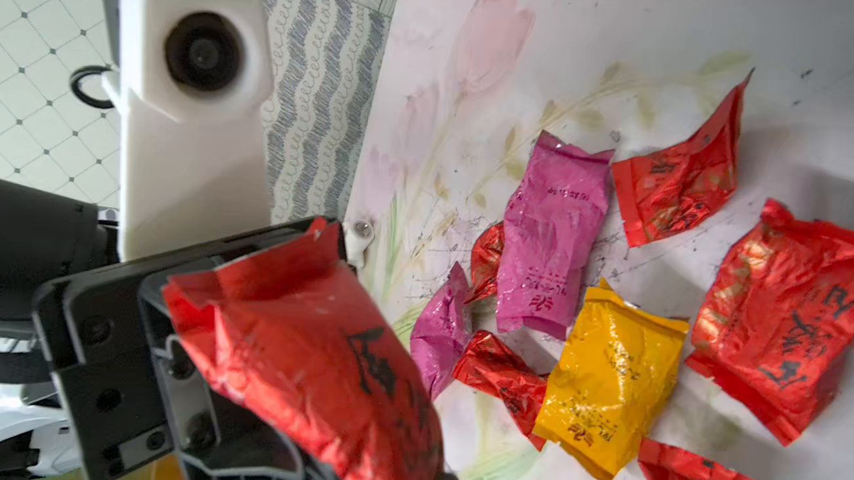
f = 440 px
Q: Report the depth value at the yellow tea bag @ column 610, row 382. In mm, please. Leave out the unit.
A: 262
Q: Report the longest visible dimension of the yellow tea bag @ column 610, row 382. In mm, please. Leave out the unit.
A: 99
